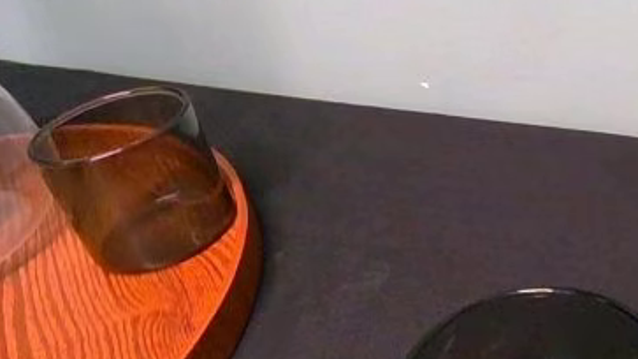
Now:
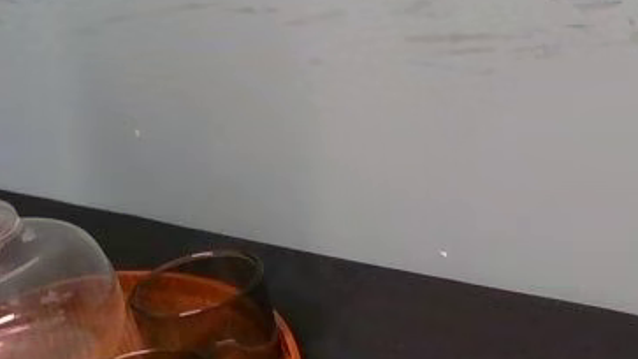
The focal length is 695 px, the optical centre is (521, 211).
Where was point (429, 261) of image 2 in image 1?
[409, 95]
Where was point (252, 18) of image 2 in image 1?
out of view
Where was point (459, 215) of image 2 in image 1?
[436, 36]
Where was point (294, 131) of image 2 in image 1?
out of view
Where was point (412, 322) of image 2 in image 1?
[387, 164]
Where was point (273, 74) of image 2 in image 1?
out of view
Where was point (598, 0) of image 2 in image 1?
out of view
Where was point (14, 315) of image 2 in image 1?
out of view
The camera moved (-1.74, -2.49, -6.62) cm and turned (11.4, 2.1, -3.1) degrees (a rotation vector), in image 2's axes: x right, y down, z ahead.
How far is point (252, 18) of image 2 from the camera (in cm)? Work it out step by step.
Same point in image 1: out of view, so can't triangulate
Depth by eye ~ 47.6 cm
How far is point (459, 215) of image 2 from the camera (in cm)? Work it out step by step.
Same point in image 1: (436, 36)
Lens distortion: small
With the camera's turn undone = (436, 36) rotated by (-11.4, -2.1, 3.1) degrees = (419, 172)
Disparity in y = 172 - 215 = -43 px
Pixels from centre = 172 - 211 = -39 px
Depth = (focal length * move down - pixels from centre * move ahead) / disparity = (695 * (-2.49) - (-39) * (-6.62)) / (-43) = (-1730.55 - 258.18) / (-43) = -1988.73 / (-43) = 46.2 cm
